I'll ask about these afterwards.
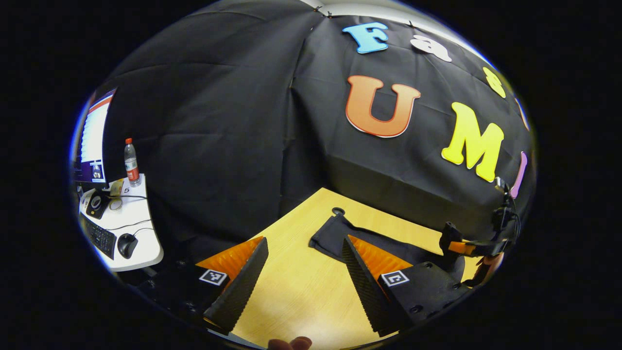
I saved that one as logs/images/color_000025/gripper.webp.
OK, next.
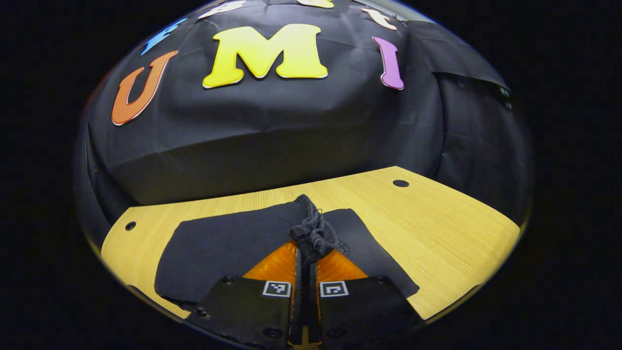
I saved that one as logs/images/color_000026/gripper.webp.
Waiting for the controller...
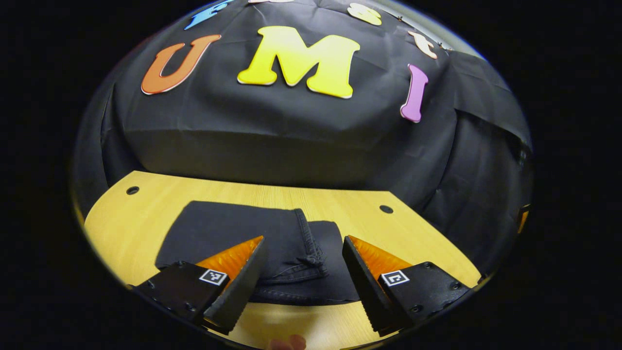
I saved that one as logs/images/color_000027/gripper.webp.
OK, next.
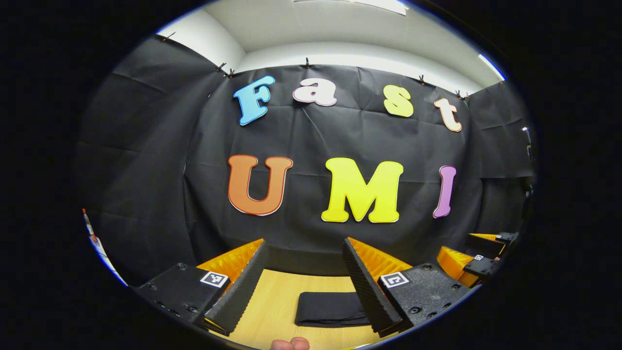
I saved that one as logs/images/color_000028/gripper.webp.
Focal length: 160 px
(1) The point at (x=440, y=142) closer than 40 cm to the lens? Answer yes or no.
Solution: no
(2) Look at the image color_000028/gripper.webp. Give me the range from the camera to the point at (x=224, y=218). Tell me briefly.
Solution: About 62.1 cm.
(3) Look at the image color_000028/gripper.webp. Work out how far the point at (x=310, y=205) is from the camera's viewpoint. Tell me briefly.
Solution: I'd say 61.0 cm.
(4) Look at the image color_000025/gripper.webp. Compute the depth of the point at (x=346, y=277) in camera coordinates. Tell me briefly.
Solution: 30.0 cm from the camera.
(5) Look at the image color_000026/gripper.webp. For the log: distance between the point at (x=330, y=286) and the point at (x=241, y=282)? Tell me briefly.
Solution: I'd say 5.1 cm.
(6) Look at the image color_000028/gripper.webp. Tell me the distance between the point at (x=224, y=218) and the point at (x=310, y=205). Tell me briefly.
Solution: approx 40.5 cm
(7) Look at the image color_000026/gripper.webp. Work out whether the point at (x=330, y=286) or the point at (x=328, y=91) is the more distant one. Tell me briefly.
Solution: That would be the point at (x=328, y=91).
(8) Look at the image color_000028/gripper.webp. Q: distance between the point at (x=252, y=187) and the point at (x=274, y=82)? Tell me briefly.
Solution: My estimate is 63.8 cm.
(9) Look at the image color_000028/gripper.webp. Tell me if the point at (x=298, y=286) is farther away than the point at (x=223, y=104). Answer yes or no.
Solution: no
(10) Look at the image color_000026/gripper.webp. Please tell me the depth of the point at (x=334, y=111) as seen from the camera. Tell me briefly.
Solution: 37.9 cm or so.
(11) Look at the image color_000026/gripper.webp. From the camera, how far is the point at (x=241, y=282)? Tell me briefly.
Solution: Around 6.4 cm.
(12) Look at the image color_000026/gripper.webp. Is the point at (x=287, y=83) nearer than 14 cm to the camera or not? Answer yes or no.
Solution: no
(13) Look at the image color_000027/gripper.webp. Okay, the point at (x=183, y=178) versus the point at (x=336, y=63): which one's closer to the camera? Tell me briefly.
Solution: Pretty sure it's the point at (x=336, y=63).
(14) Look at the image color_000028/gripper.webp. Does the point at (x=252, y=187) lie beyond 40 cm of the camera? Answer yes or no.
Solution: yes
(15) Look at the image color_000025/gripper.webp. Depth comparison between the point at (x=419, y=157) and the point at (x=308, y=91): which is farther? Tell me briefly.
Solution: The point at (x=308, y=91) is the more distant one.
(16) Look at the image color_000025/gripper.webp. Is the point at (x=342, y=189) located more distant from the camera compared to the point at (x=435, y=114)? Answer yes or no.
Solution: yes
